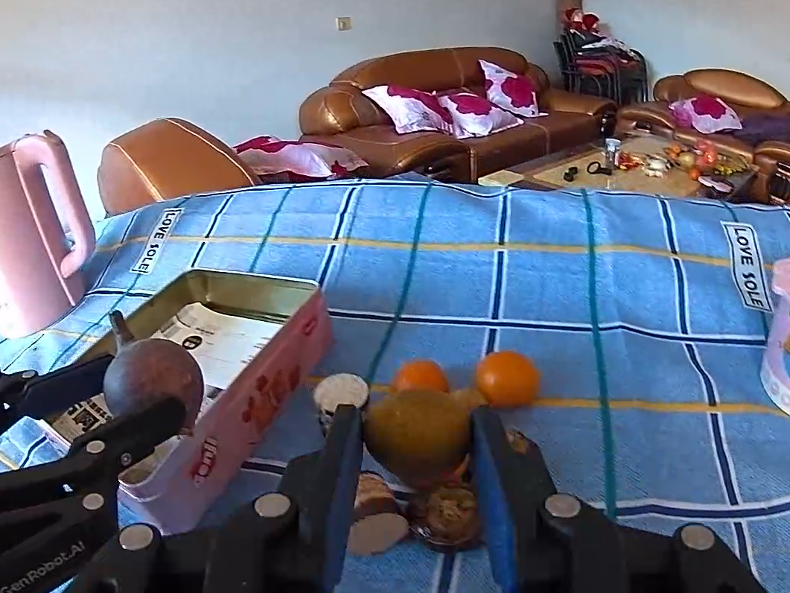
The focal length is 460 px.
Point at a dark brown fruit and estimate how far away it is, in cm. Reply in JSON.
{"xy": [147, 370], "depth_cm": 16.8}
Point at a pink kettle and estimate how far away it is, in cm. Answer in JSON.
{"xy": [24, 262], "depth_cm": 37.5}
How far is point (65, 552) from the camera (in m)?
0.088
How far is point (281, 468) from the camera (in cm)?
24.5
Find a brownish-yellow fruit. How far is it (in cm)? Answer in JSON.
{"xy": [416, 430], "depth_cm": 11.0}
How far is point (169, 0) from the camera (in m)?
1.726
